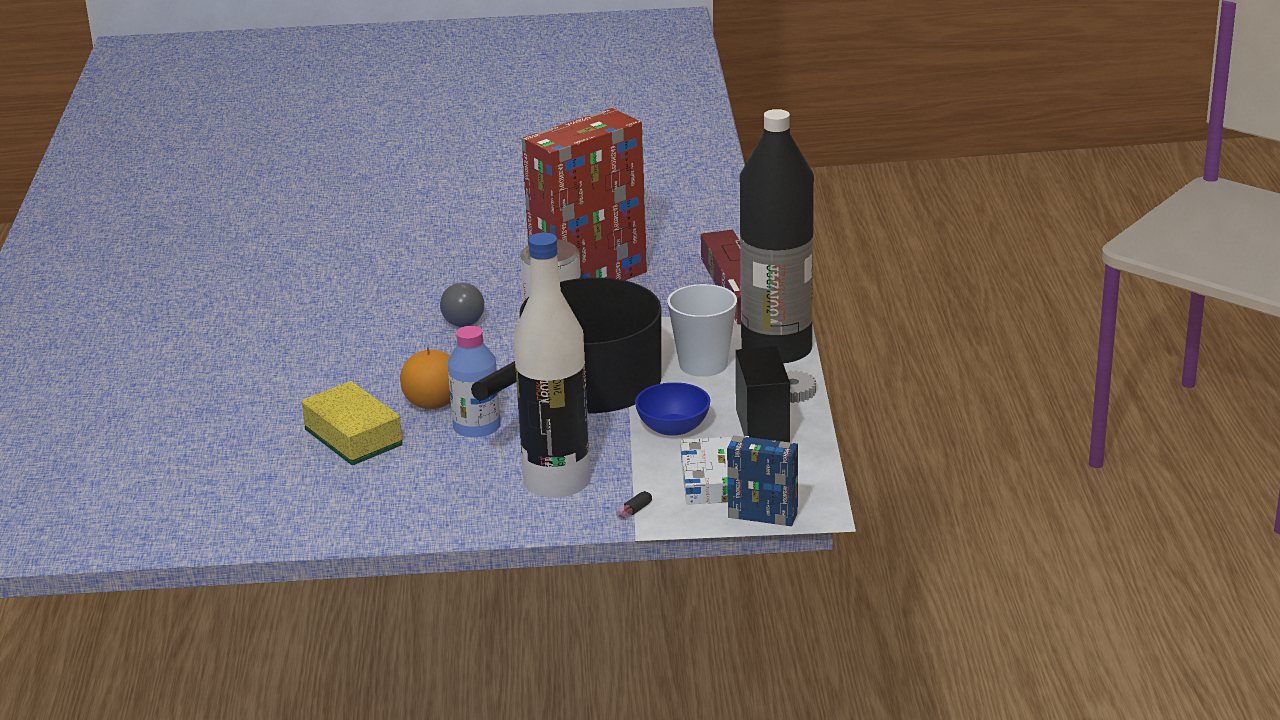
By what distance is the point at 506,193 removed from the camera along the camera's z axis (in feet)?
10.153

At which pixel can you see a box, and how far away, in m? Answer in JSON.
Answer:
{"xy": [762, 480], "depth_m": 2.309}

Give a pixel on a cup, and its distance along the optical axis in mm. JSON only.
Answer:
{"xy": [702, 327], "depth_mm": 2571}

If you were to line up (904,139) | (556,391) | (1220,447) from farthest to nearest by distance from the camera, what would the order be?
(904,139) → (1220,447) → (556,391)

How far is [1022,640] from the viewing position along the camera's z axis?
3.664m

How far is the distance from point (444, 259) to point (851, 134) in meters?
2.586

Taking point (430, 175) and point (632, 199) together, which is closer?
point (632, 199)

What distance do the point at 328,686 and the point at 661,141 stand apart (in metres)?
1.103

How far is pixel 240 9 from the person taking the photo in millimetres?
3695

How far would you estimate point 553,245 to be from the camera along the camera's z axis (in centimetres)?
227.2

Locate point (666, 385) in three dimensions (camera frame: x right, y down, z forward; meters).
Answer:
(0.031, 0.030, 2.535)

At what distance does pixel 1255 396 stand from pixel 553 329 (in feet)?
8.007

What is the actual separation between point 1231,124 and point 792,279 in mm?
1807

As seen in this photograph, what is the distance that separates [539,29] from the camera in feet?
12.032

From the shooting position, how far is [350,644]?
371.4cm

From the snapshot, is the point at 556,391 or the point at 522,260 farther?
the point at 522,260

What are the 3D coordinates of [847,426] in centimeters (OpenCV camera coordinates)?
(41.3, 13.2, 429.1)

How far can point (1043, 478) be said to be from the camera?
4.102 m

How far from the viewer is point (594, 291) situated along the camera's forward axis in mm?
2653
